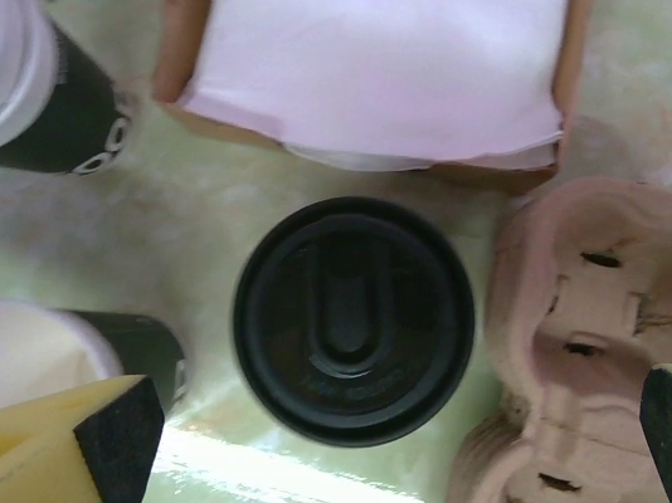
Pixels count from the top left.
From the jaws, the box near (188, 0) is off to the left as seen in the photo.
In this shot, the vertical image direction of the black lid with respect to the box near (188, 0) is down.
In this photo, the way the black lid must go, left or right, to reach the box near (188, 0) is left.
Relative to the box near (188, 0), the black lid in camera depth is closer.
